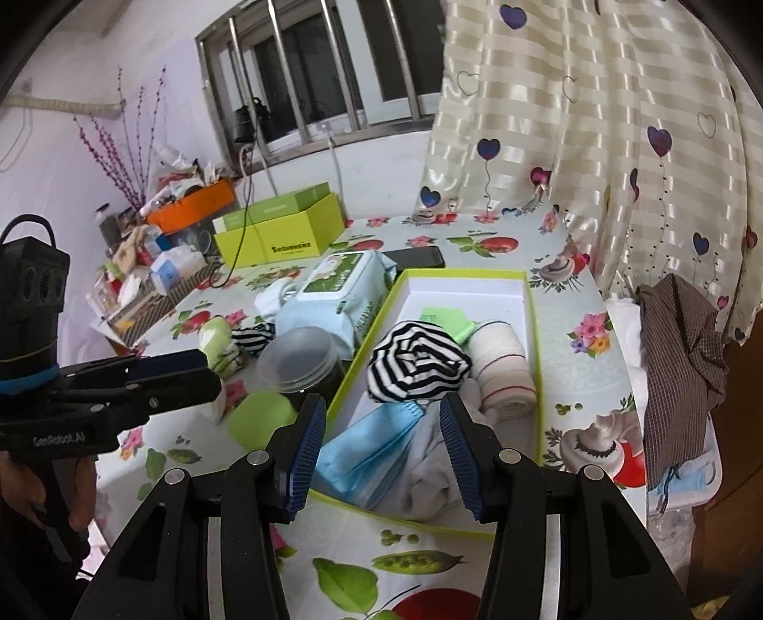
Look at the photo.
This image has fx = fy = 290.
Operator: How wide should I open the fingers to get around the striped roll at 417,362?
Robot: It measures about 7.7cm.
Operator: Which would the camera see as farther away: the striped roll at 417,362 or the green container?
Robot: It's the green container.
Operator: Distance from the green container at 282,205 to the striped roll at 417,362?
Robot: Just about 45.0cm.
